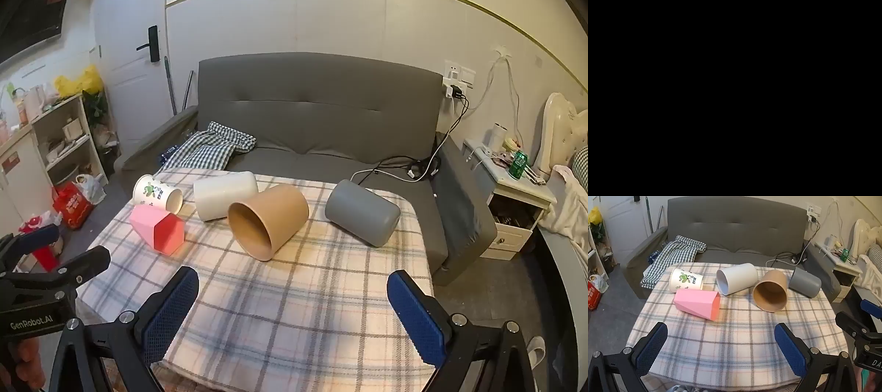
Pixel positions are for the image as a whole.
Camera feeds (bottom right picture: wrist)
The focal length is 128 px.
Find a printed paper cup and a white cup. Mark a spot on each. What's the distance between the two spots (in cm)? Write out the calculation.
Printed paper cup: at (686, 280), depth ≈ 30.8 cm
White cup: at (736, 278), depth ≈ 31.4 cm
Gap across the image ≈ 12.3 cm
Depth gap = 31.4 - 30.8 = 0.6 cm
Total distance = sqrt(gap across the image^2 + depth gap^2) = sqrt(12.3^2 + 0.6^2) = 12.3 cm
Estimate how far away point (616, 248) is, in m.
1.26
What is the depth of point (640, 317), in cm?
27.6
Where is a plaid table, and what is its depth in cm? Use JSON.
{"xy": [726, 344], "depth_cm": 24.2}
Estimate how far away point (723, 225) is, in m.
0.89
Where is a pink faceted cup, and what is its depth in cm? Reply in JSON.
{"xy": [698, 304], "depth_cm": 25.6}
